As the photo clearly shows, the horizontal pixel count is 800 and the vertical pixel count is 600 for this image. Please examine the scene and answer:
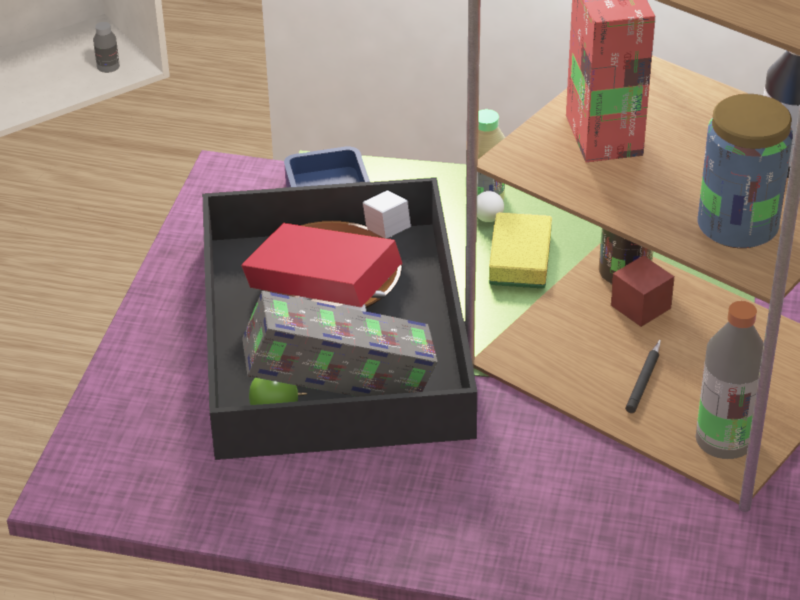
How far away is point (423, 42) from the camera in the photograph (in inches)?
110.80

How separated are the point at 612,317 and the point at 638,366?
0.299 feet

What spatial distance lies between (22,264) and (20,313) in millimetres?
135

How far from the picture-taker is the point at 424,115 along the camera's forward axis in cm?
290.1

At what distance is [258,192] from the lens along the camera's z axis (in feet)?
7.898

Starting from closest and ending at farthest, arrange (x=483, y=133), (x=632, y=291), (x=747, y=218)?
(x=747, y=218), (x=632, y=291), (x=483, y=133)

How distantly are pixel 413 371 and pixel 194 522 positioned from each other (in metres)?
0.298

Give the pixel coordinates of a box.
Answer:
(609, 76)

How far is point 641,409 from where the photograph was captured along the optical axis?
7.216 ft

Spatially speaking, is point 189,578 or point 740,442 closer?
point 740,442

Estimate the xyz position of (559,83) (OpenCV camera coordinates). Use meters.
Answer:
(0.236, -0.320, 2.805)

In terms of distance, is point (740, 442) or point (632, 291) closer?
point (740, 442)

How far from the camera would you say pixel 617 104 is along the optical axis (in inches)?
79.79

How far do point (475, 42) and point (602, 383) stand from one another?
1.582 feet

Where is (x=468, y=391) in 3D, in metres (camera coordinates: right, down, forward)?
(0.077, 0.103, 2.127)

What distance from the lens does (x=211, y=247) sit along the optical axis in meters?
2.394

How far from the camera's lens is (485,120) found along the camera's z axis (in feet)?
7.966

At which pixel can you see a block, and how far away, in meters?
(642, 291), 2.277 meters

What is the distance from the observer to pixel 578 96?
206.4 cm
